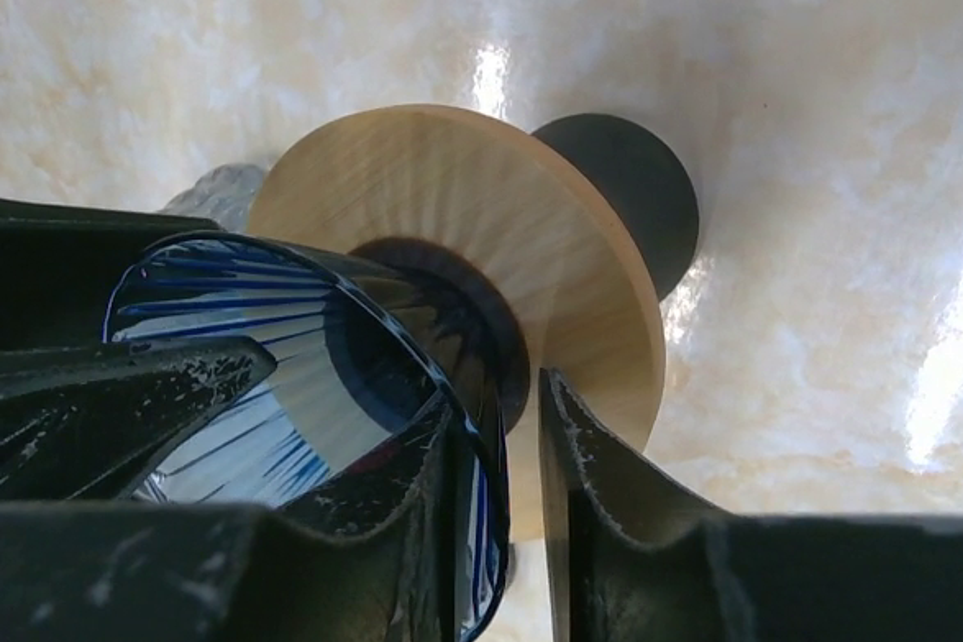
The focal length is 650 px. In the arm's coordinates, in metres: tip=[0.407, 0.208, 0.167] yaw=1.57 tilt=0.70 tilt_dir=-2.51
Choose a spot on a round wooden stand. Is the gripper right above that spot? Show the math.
Round wooden stand: pixel (450, 178)
Going straight down, the gripper lands at: (516, 374)
Error right in the image ≈ -0.016 m
Error up in the image ≈ 0.046 m
Image right, in the arm's axes = (cos(yaw), sin(yaw)) = (cos(1.57), sin(1.57)) = (0.001, 1.000)
Image up, in the arm's axes = (-sin(yaw), cos(yaw)) = (-1.000, 0.001)
Move = error right · image right + error up · image up = -0.016 · (0.001, 1.000) + 0.046 · (-1.000, 0.001) = (-0.046, -0.016) m
Goal = tip + move = (0.407, 0.208) + (-0.046, -0.016) = (0.361, 0.192) m
Distance to move = √((-0.046)² + (-0.016)²) = 0.049 m
Lined up (within 0.02 m)? 0.049 ≥ 0.02, so no
